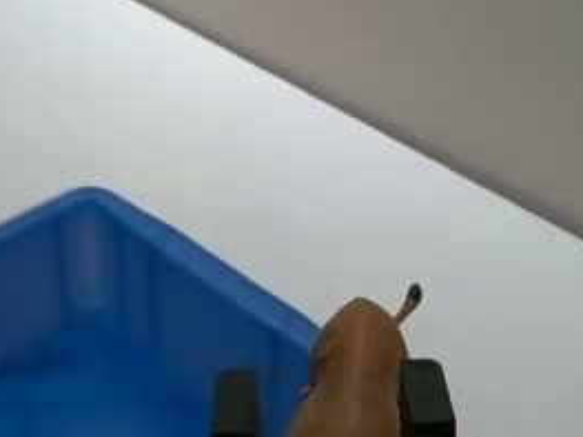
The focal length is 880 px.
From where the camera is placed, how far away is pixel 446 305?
0.468m

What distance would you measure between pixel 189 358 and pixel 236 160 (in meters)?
0.192

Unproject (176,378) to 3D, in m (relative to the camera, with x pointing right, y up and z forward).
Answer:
(-0.052, -0.073, 0.404)

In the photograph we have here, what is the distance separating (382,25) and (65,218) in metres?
0.278

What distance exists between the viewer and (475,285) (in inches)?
18.96

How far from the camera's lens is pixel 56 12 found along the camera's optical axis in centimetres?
69.0

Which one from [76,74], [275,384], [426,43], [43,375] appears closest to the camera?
[275,384]

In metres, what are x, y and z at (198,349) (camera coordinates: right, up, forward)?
(-0.040, -0.057, 0.384)

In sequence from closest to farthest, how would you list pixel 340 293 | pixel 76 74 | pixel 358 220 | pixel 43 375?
pixel 43 375 → pixel 340 293 → pixel 358 220 → pixel 76 74

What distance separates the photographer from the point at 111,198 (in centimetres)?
39.4

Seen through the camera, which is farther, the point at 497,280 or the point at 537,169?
the point at 537,169

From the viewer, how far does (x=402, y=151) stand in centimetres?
58.1

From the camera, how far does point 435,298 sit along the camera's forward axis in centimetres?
47.1

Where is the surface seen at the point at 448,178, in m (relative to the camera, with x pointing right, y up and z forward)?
(0.102, 0.026, 0.563)

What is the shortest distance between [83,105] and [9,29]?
122mm

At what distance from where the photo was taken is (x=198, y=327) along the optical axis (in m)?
0.377

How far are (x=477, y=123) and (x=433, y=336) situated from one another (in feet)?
0.557

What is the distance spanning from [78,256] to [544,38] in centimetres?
29.1

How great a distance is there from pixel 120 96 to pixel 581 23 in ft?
1.009

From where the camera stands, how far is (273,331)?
34.3cm

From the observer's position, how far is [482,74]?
1.773 ft

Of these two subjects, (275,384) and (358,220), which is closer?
(275,384)

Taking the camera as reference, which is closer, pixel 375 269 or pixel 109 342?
pixel 109 342
